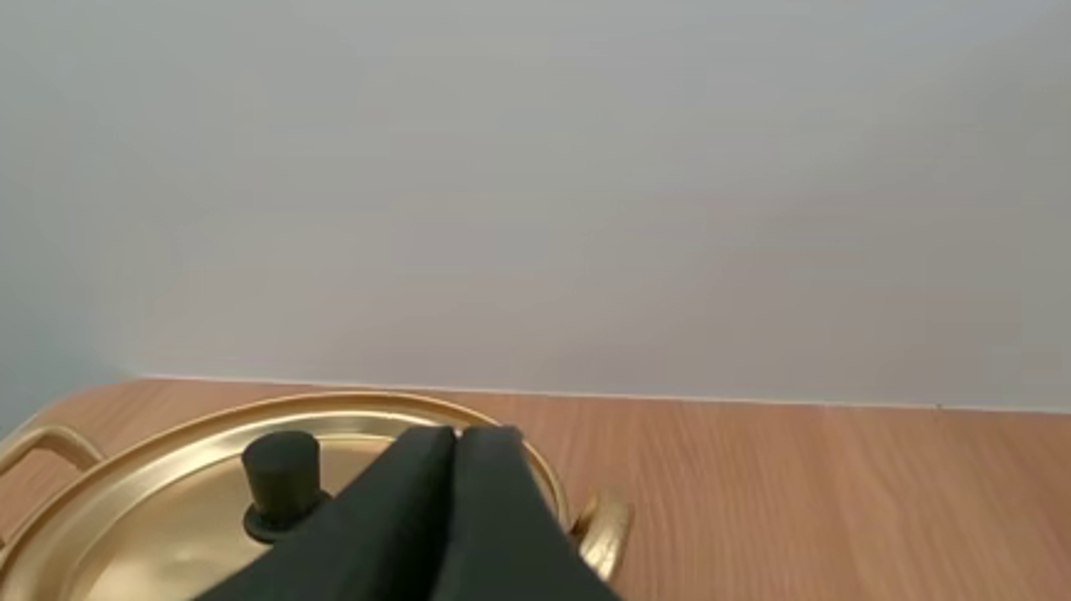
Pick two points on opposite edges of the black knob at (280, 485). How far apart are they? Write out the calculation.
True size: about 2.0 cm
Endpoints: (250, 487), (319, 484)
Size in pixels = sqrt((319 - 250)^2 + (487 - 484)^2) = 69 px
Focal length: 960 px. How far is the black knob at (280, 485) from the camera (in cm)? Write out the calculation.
Depth = focal length * true size / size in pixels = 960 * 2.0 / 69 = 27.8 cm
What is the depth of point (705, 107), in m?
0.46
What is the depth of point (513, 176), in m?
0.48
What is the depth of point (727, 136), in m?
0.46
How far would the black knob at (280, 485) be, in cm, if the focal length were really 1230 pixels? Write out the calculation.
Depth = focal length * true size / size in pixels = 1230 * 2.0 / 69 = 35.7 cm
